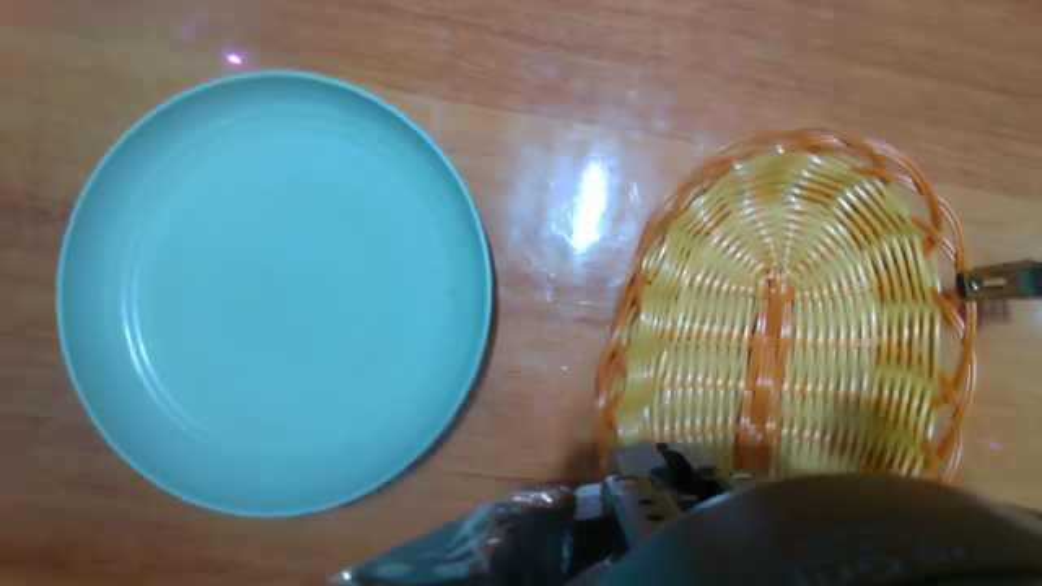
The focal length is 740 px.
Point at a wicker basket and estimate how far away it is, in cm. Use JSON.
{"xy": [772, 367], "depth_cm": 33.4}
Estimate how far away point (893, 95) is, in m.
0.34
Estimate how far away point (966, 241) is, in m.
0.34
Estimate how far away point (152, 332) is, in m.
0.35
